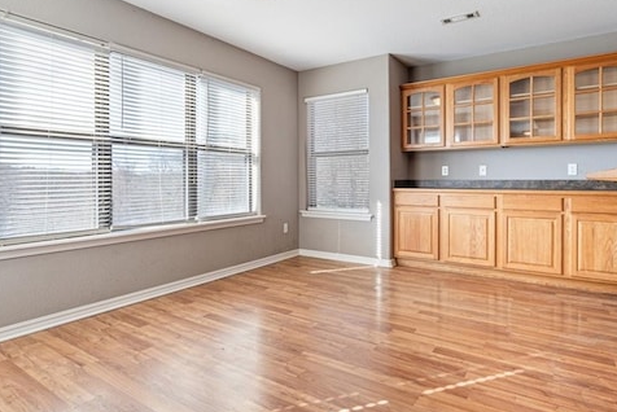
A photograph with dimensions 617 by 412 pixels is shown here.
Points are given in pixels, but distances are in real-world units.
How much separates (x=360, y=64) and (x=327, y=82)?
492mm

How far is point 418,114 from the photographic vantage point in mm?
4708

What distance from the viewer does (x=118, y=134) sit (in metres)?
2.92

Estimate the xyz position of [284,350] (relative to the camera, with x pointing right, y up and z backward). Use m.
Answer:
(-0.15, -0.87, -2.29)

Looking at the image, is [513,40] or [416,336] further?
[513,40]

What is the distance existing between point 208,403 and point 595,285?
372cm

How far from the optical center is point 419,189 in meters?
4.46

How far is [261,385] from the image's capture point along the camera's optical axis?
6.20 ft

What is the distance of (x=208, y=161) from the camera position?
3.81 meters

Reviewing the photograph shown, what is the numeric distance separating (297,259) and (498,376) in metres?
3.06

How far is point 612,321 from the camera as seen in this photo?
2940 millimetres

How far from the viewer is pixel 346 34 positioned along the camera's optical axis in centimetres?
382

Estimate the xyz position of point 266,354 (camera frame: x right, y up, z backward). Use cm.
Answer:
(-26, -88, -223)

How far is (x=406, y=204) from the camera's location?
14.9ft

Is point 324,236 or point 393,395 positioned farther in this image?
point 324,236

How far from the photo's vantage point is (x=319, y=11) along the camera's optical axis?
3.26 meters

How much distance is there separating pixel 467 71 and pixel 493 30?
0.86 m

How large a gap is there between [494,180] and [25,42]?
4633mm

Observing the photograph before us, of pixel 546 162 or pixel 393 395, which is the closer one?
pixel 393 395

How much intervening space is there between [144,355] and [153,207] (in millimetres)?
1458

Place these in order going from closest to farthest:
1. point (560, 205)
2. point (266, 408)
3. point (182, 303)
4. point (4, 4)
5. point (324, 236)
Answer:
point (266, 408) < point (4, 4) < point (182, 303) < point (560, 205) < point (324, 236)

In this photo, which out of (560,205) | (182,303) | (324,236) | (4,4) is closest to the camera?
(4,4)

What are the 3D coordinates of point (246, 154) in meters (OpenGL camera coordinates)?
(-0.74, 0.61, -4.35)
